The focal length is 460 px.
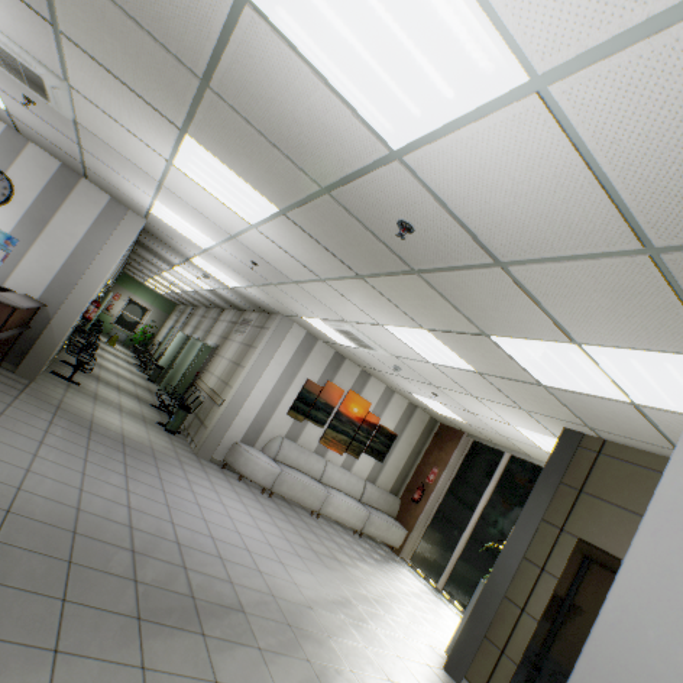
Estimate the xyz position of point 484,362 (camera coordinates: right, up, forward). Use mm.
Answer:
(1630, -251, 5146)

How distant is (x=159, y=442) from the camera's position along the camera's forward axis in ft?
28.4

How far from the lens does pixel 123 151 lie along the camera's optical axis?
18.1ft

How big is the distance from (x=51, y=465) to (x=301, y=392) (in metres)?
5.43

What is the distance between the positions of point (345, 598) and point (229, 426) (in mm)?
4602

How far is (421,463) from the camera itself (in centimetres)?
1144

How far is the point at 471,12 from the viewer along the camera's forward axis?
1670mm

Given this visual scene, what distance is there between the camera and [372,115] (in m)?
2.46

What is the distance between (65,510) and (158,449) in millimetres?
3941

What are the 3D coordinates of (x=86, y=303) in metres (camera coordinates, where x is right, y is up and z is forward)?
(-4.30, 0.61, 8.25)

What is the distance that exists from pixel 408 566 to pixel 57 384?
7906mm

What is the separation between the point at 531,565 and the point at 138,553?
4.18 metres

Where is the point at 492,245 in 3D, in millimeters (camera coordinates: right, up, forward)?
(959, 596, 2899)

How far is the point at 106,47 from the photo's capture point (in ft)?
11.4

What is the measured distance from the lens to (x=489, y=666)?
4791mm

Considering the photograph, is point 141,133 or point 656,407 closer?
point 656,407

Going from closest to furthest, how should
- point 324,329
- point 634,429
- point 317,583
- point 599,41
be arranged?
point 599,41, point 634,429, point 317,583, point 324,329

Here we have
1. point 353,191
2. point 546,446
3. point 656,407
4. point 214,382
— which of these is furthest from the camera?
point 214,382

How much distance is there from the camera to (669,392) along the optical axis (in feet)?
10.8

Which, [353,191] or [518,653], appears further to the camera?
[518,653]

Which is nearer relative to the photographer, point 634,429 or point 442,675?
point 634,429

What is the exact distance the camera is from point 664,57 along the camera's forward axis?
4.65ft

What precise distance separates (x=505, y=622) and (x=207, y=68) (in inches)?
231
